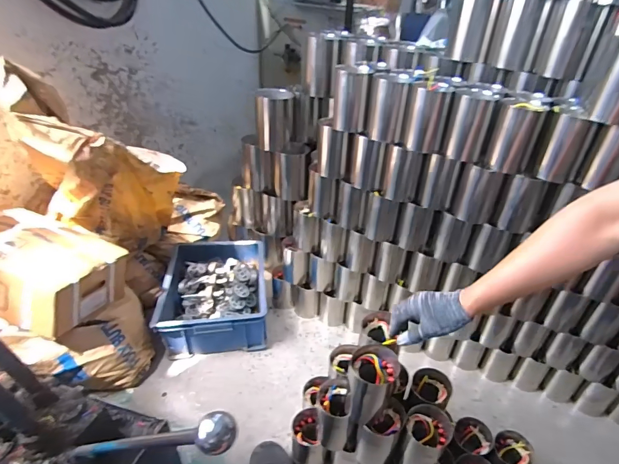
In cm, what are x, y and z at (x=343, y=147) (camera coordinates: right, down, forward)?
(9.3, -20.7, 97.8)

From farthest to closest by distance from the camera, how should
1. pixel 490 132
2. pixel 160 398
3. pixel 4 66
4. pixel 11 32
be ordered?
pixel 11 32 > pixel 160 398 > pixel 4 66 > pixel 490 132

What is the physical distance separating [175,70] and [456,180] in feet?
4.285

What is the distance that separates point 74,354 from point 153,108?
102.7 centimetres

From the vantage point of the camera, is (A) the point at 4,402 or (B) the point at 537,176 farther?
(B) the point at 537,176

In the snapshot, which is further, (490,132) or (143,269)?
(143,269)

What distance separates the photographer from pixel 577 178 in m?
0.737

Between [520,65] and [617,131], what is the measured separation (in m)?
0.373

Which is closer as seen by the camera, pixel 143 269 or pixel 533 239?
pixel 533 239

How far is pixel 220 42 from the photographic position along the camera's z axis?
1881 mm

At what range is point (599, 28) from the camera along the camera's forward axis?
84.3cm

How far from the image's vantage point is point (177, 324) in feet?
3.493

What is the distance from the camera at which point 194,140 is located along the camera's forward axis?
187.2cm

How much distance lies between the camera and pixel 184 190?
4.798ft

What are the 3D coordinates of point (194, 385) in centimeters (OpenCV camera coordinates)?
(-30.9, 42.5, 105.6)

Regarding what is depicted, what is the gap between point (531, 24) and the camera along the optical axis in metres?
0.915

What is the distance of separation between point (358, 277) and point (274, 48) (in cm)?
155.5

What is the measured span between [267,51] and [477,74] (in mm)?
1439

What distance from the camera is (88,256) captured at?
0.995 meters

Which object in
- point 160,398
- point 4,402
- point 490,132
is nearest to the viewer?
point 4,402

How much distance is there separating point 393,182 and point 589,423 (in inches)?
34.95

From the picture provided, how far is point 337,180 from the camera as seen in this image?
3.397ft

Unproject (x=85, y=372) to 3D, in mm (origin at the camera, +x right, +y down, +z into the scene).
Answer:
(-530, 343, 962)
